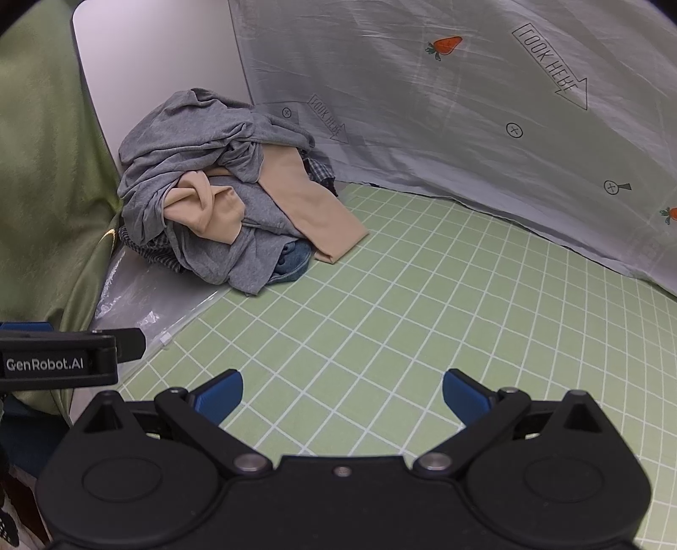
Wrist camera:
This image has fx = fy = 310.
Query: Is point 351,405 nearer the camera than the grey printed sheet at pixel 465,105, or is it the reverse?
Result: point 351,405
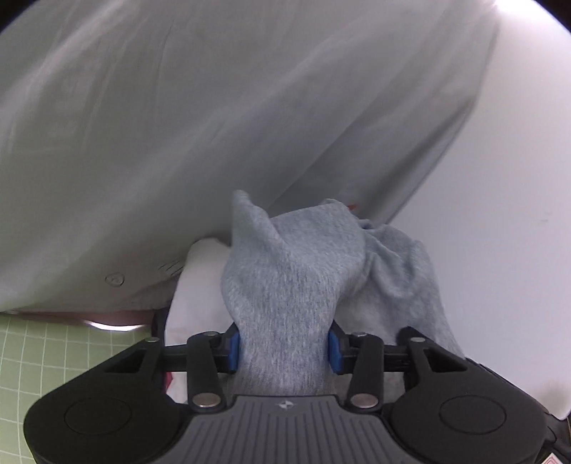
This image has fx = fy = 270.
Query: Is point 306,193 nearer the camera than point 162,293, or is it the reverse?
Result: point 306,193
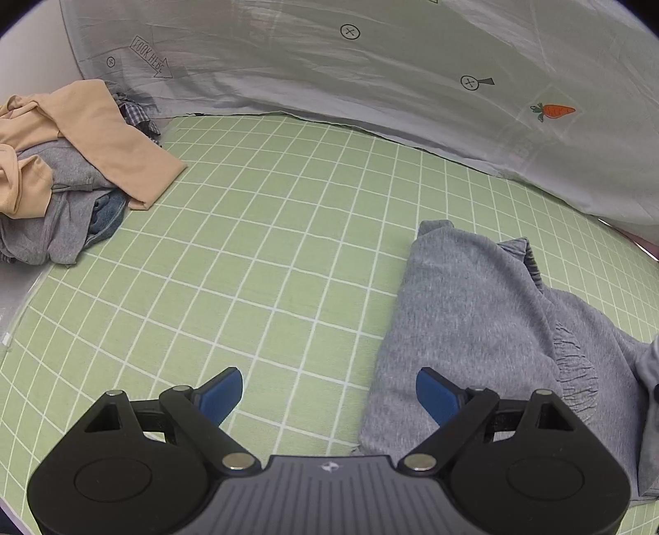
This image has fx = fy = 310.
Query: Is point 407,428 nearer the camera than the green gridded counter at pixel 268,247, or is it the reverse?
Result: point 407,428
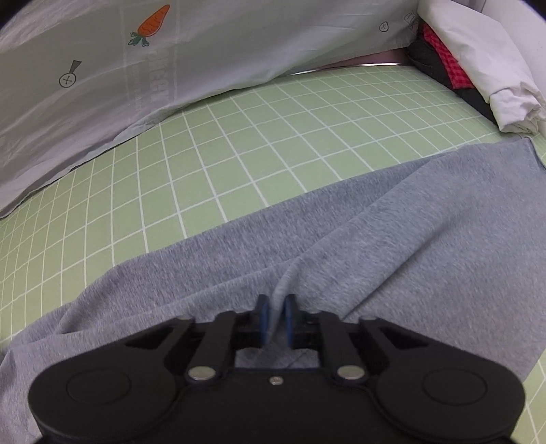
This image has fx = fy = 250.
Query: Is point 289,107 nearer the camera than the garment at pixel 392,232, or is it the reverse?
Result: garment at pixel 392,232
